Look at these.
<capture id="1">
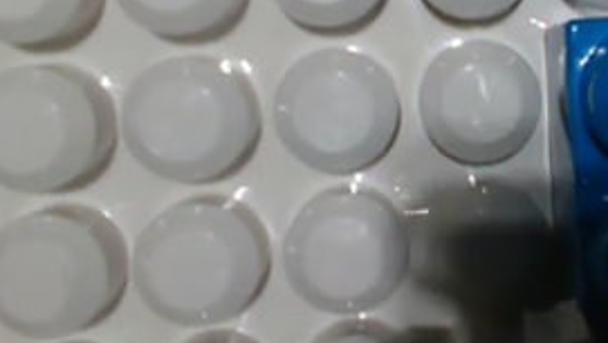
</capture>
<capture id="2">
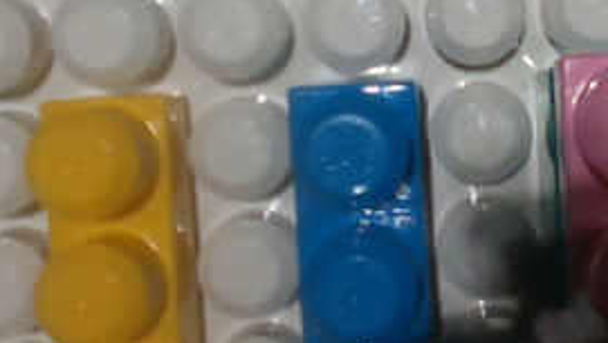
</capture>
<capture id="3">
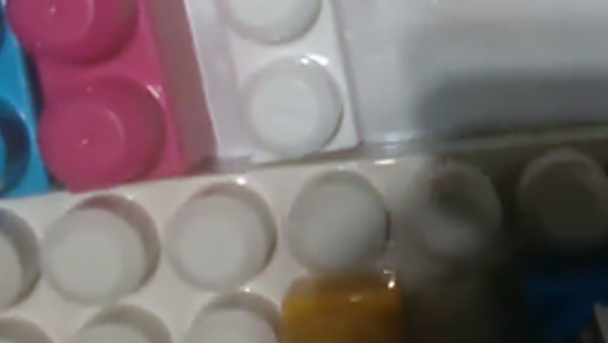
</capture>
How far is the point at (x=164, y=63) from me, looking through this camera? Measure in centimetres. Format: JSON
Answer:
{"result_cm": 27.7}
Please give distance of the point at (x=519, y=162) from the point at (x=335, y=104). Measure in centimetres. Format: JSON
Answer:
{"result_cm": 5.5}
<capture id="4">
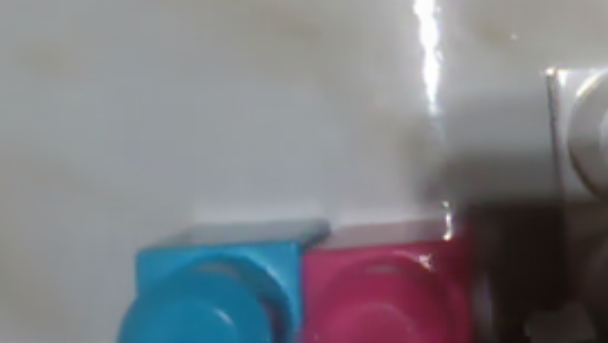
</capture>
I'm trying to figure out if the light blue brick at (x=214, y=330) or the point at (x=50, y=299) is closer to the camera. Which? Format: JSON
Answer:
{"result": "light blue brick at (x=214, y=330)"}
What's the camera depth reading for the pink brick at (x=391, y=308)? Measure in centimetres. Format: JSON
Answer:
{"result_cm": 17.6}
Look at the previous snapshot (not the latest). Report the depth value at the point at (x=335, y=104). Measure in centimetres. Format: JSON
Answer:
{"result_cm": 27.9}
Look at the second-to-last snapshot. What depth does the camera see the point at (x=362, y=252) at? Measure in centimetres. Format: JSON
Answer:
{"result_cm": 28.1}
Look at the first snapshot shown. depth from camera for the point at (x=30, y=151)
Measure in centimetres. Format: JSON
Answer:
{"result_cm": 23.1}
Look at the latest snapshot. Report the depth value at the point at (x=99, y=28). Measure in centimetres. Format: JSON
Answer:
{"result_cm": 24.0}
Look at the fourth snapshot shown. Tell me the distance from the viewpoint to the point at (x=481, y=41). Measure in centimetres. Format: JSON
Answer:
{"result_cm": 22.6}
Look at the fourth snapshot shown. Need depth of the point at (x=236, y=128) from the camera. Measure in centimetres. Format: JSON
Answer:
{"result_cm": 23.6}
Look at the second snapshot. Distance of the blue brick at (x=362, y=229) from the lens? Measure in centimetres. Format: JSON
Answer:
{"result_cm": 23.0}
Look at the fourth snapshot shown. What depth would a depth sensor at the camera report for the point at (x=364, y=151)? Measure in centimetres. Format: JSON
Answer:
{"result_cm": 23.1}
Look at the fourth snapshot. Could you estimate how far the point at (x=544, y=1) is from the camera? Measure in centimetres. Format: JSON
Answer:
{"result_cm": 22.3}
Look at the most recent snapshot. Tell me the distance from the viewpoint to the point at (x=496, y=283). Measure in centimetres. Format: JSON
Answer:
{"result_cm": 22.8}
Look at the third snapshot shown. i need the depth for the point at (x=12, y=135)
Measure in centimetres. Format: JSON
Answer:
{"result_cm": 27.0}
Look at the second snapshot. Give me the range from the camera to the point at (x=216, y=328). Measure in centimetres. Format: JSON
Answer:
{"result_cm": 27.4}
